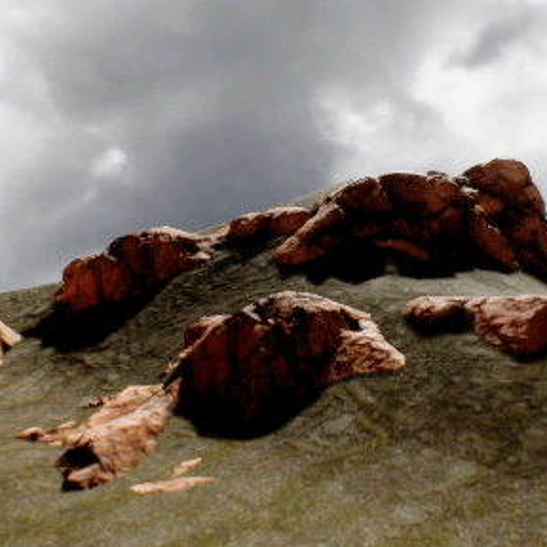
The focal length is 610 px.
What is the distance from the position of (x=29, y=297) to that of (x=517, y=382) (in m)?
31.1

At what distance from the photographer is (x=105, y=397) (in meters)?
21.1

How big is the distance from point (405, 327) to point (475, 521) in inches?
321

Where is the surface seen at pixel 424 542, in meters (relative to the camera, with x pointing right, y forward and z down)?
(2.81, 11.56, 4.84)

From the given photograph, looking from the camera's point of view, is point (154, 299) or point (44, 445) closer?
point (44, 445)

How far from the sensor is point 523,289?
2514cm

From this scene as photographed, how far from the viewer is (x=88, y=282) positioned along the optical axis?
31786 mm

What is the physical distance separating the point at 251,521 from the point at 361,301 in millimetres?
10294

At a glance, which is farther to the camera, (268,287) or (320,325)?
(268,287)

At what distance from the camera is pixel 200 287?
28.1 m

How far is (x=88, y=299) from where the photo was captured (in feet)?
104

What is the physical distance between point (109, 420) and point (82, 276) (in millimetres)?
14340

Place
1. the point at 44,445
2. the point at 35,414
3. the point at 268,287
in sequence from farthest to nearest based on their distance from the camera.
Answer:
the point at 268,287 → the point at 35,414 → the point at 44,445

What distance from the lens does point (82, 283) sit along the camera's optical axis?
32.0m

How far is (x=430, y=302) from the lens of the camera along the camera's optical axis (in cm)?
2002

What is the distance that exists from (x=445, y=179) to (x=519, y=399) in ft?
52.2

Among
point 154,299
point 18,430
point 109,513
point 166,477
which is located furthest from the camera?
point 154,299

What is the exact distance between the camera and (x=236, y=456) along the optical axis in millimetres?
15906

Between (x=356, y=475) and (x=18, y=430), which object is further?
(x=18, y=430)

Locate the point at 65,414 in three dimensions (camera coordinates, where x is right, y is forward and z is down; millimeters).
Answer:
(-6582, 20775, 4431)

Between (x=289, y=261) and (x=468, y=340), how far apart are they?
10299 mm

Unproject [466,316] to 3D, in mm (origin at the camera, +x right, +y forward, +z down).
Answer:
(6150, 19064, 1300)

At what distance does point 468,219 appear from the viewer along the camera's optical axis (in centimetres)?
2883
